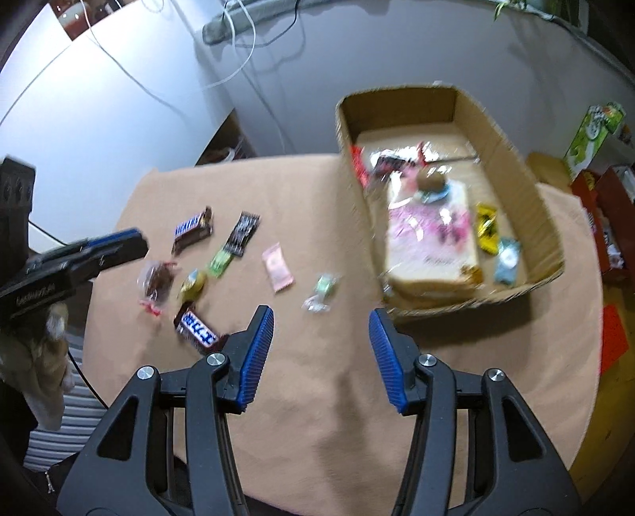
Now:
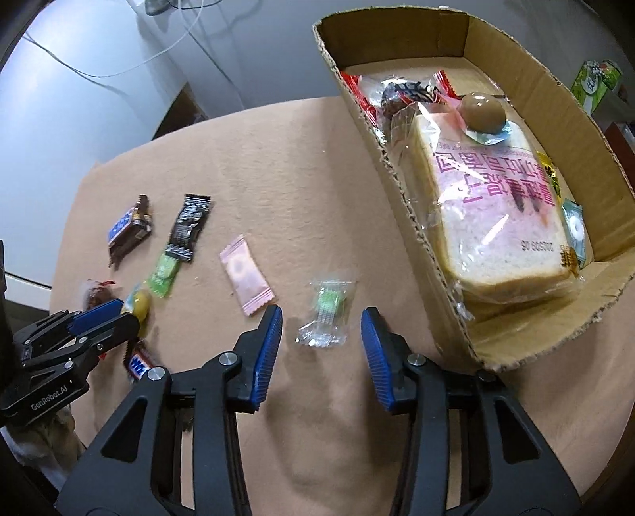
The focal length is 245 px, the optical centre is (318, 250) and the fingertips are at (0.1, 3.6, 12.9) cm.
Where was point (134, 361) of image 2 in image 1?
[187, 316]
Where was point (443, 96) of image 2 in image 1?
[413, 165]
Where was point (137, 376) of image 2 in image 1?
[188, 325]
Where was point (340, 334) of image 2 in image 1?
[328, 304]
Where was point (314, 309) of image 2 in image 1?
[315, 290]
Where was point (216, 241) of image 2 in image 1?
[260, 245]
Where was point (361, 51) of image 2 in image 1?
[371, 122]
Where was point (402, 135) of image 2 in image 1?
[380, 192]
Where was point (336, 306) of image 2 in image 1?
[327, 289]
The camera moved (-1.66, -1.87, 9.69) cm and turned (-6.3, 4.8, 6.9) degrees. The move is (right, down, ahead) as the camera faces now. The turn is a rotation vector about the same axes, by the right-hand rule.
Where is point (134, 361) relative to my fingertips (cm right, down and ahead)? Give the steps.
Same point in image 1: (187, 316)
Lens distortion: too large to triangulate
Estimated depth ≈ 13.1 cm
Right of the camera ≈ -13.9 cm
Down from the camera ≈ 8.3 cm
From the fingertips = (right, down, depth) - fingertips = (-13.9, 8.3, 13.1) - (0.1, 3.6, 12.9) = (-14.0, 4.7, 0.2) cm
If I closed now, would that point be between the fingertips? no
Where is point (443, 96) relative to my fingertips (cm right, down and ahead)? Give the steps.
Same point in image 1: (413, 165)
Lens distortion: too large to triangulate
Estimated depth ≈ 12.2 cm
Right of the camera ≈ 8.2 cm
Down from the camera ≈ -10.2 cm
From the fingertips = (right, down, depth) - fingertips = (8.2, -10.2, 12.2) - (0.1, 3.6, 12.9) = (8.1, -13.8, -0.7) cm
If I closed now, would that point be between the fingertips? no
